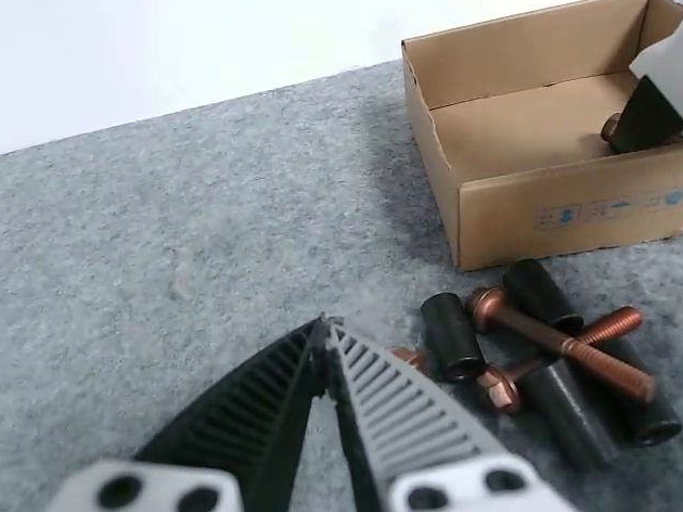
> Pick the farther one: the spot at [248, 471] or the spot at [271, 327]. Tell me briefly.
The spot at [271, 327] is further.
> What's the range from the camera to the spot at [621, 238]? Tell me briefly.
Approximately 217 millimetres.
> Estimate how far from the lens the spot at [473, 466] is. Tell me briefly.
Estimated at 78 millimetres.
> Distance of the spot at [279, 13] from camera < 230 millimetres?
No
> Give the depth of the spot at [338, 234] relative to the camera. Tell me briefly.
Roughly 274 millimetres from the viewpoint.
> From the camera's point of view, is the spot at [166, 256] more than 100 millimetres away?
Yes
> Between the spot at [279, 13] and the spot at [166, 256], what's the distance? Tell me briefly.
Best guess: 217 millimetres.
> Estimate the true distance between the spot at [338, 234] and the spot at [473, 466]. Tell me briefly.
Just about 202 millimetres.
